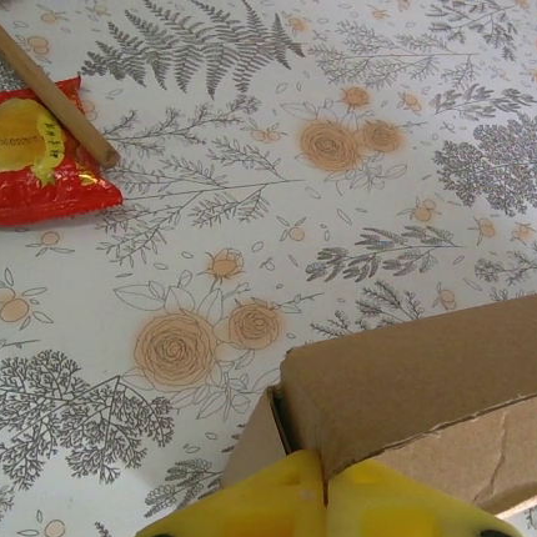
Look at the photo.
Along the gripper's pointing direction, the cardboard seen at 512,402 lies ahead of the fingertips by 13 mm.
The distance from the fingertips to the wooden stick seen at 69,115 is 252 mm.
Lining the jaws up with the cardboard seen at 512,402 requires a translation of 39 mm right and 8 mm up.
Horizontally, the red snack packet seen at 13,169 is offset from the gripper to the left.
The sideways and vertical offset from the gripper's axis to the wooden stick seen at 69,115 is 137 mm left and 48 mm up.
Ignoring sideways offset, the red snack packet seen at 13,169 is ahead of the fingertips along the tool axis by 169 mm.
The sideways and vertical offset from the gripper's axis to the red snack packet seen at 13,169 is 151 mm left and 27 mm up.
